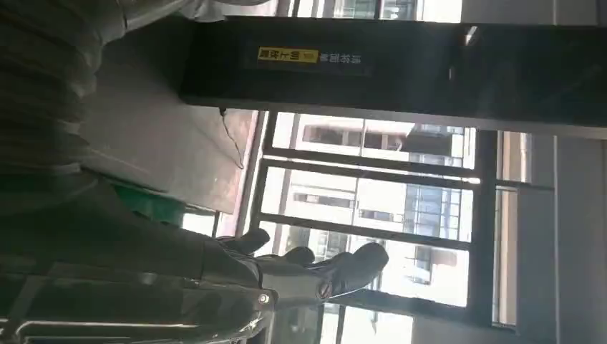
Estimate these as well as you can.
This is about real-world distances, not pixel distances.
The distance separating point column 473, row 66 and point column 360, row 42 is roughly 6.6 in.
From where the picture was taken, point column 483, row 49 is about 17.5 in away.
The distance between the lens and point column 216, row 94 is 19.4 in.
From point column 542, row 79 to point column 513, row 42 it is 2.6 in.
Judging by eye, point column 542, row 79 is 16.7 in from the camera.
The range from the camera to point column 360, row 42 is 18.7 in.
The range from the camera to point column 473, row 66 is 17.4 in.
